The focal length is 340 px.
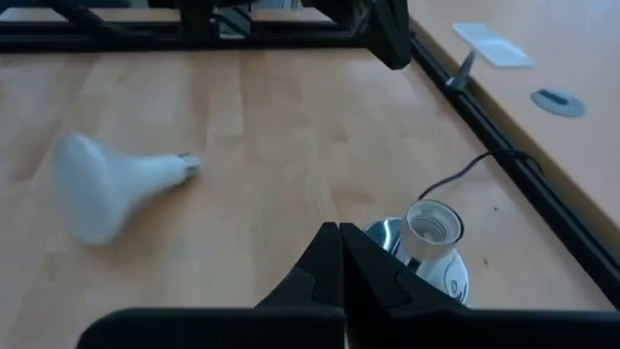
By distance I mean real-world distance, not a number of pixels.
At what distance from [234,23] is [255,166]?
310 mm

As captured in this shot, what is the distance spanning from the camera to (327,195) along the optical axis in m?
0.351

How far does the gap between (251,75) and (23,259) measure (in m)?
0.358

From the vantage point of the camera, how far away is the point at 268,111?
1.484 ft

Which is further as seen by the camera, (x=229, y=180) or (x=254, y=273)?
(x=229, y=180)

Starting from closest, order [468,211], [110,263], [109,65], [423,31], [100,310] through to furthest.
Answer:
[100,310] → [110,263] → [468,211] → [109,65] → [423,31]

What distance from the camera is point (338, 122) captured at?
445 mm

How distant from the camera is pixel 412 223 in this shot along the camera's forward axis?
0.239 meters

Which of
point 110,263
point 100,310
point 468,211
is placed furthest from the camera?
point 468,211

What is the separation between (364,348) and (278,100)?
0.424m

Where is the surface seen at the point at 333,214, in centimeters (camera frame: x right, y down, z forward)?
(2.3, 3.9, 33.4)

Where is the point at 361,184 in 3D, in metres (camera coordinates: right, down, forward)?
(0.055, 0.011, 0.367)

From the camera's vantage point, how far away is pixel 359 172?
1.246 ft

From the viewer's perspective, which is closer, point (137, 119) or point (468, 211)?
point (468, 211)

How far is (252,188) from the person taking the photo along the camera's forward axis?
13.78 inches

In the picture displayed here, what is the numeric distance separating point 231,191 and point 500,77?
492mm

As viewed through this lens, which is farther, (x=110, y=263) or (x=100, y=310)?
(x=110, y=263)

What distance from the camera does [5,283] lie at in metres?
0.258

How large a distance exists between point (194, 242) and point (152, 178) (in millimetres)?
68

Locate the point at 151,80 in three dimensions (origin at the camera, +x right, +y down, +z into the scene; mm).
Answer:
(-227, -134, 484)

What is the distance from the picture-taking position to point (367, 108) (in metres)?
0.475

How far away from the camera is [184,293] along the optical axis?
264 mm

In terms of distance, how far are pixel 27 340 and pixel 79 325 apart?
32 millimetres
